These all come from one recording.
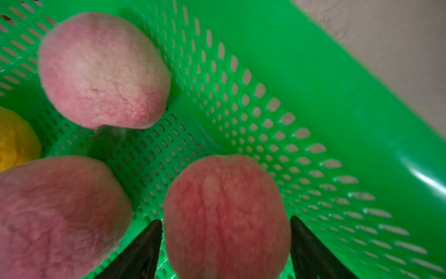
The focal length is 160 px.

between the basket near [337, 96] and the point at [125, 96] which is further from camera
the point at [125, 96]
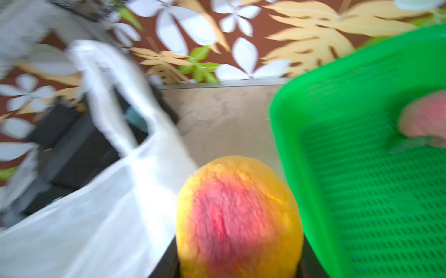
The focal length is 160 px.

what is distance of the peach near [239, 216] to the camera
around 62 millimetres
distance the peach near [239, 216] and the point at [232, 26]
around 407 millimetres
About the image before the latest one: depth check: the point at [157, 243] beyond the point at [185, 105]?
no
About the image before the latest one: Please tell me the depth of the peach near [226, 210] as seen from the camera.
around 68 millimetres
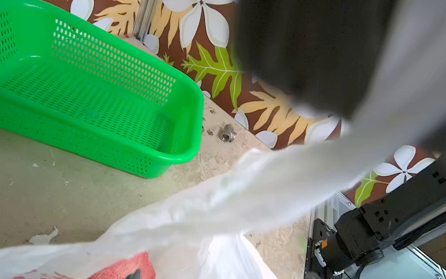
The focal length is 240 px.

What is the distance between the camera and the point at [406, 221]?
around 371 millimetres
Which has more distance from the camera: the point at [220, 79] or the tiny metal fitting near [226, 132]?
the point at [220, 79]
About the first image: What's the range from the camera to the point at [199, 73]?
around 92 millimetres
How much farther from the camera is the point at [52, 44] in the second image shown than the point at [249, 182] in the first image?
380 millimetres
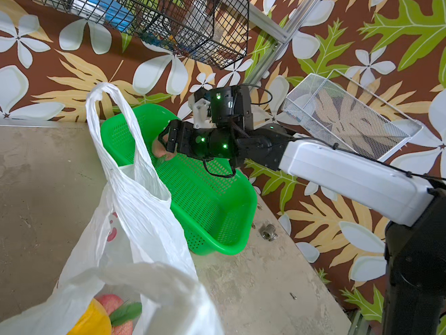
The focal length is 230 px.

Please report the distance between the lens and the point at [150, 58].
around 557 millimetres
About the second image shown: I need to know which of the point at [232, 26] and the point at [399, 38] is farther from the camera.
the point at [232, 26]
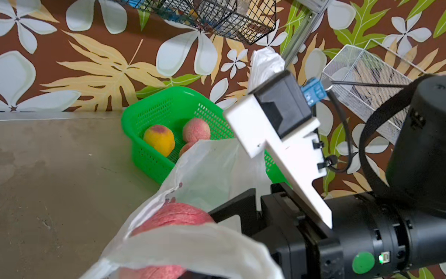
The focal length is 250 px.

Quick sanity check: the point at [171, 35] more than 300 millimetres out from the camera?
yes
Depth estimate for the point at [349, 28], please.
around 753 millimetres
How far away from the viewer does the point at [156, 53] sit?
around 613 millimetres
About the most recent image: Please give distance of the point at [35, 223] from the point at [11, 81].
around 260 millimetres
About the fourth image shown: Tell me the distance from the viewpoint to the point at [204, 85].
around 766 millimetres
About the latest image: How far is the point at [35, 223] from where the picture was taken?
around 374 millimetres
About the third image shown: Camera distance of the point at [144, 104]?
around 559 millimetres
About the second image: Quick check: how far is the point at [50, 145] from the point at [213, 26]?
around 456 millimetres
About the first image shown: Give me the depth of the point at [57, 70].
around 78 millimetres
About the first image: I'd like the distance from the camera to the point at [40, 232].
around 69 millimetres
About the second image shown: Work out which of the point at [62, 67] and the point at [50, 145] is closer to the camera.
the point at [50, 145]
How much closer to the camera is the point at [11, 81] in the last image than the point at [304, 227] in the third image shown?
81 millimetres
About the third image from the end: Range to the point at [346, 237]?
around 441 millimetres
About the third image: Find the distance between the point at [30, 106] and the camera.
around 296 millimetres
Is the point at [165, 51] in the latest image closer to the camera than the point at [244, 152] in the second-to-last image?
no
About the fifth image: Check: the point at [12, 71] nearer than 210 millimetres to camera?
no
